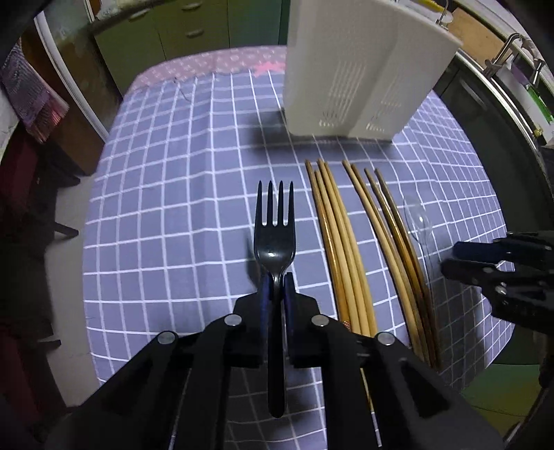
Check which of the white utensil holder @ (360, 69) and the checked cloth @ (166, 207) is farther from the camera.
the checked cloth
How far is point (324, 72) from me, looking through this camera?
13 cm
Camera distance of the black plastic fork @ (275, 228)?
13 cm
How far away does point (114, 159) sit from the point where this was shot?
19 cm
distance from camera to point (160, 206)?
18 cm
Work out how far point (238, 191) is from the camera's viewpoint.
18 cm
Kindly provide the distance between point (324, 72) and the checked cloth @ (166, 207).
18 cm
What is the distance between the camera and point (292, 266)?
17 cm
